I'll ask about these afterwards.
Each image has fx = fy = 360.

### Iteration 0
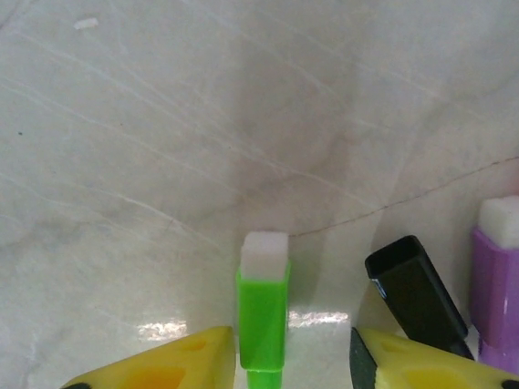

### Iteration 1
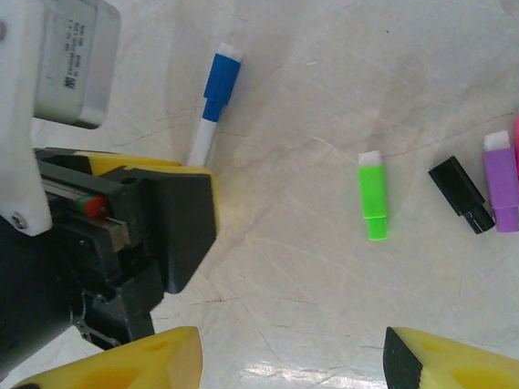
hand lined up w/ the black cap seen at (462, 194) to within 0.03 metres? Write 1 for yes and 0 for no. 0
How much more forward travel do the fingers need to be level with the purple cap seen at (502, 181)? Approx. 0.068 metres
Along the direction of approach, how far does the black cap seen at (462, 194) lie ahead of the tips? Approx. 0.073 metres
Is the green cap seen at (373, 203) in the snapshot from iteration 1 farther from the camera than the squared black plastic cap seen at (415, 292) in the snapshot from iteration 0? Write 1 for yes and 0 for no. 1
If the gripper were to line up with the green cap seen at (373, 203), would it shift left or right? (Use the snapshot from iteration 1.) Right
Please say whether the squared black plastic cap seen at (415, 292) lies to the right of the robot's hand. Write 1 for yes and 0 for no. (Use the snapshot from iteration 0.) 1
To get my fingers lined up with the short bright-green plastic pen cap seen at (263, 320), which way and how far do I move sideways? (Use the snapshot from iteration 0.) 0.007 metres left
